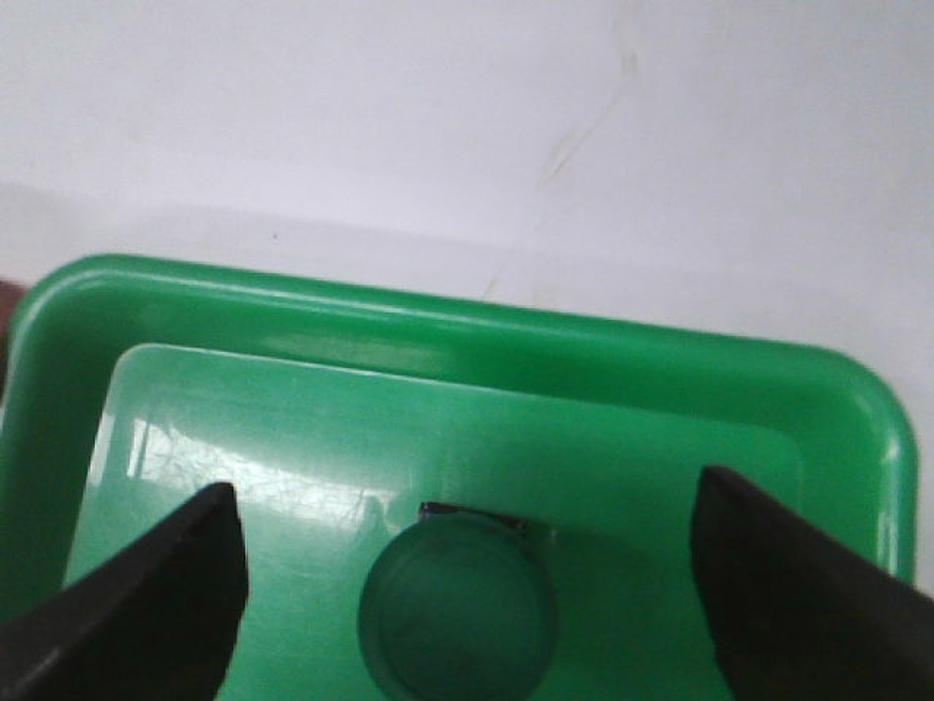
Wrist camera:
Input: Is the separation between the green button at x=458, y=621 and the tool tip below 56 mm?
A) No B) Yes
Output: B) Yes
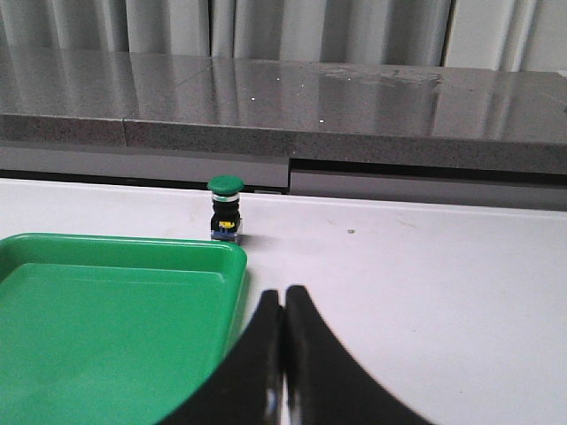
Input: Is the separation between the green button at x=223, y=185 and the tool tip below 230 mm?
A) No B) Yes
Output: A) No
